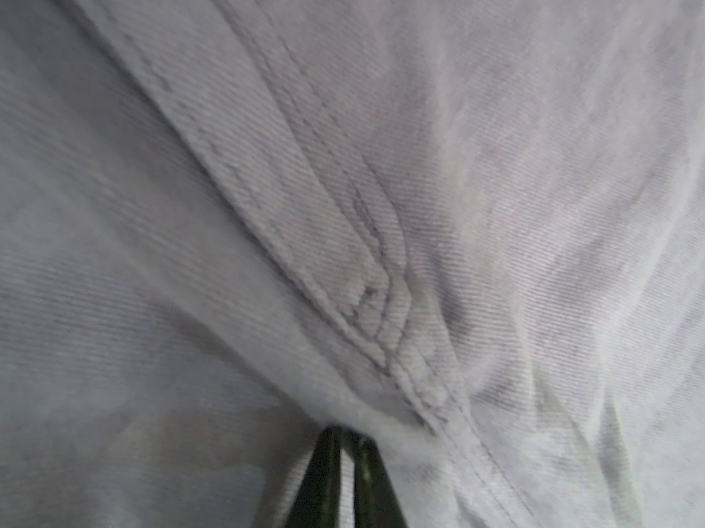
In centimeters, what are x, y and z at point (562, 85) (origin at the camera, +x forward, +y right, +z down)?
(11.3, 7.0, -5.6)

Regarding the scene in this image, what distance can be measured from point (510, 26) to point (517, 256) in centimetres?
6.7

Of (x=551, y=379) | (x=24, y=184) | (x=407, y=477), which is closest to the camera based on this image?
(x=24, y=184)

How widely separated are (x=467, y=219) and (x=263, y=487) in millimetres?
87

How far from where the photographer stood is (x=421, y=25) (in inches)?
3.71

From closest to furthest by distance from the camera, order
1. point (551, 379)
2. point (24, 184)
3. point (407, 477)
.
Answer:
1. point (24, 184)
2. point (407, 477)
3. point (551, 379)

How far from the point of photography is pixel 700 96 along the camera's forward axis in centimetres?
13.7

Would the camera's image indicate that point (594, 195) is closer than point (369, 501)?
No

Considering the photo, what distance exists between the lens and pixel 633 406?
142 mm

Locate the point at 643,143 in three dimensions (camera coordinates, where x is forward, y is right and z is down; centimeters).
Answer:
(12.9, 11.1, -4.3)

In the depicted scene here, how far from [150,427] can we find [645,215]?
17.8cm

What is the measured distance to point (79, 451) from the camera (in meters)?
0.07

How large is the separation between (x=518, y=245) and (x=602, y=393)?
0.06 meters

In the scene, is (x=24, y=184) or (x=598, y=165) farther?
(x=598, y=165)

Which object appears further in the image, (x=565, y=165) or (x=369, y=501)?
(x=565, y=165)

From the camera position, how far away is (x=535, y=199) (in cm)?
11.3

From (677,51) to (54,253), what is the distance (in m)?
0.21

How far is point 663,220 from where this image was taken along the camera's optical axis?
136 millimetres

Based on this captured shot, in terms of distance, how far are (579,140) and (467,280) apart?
69mm

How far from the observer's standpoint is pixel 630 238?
130mm

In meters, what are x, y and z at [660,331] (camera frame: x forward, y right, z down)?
(0.142, 0.128, 0.026)

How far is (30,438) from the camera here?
0.228 ft

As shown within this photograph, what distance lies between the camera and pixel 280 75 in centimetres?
7.8
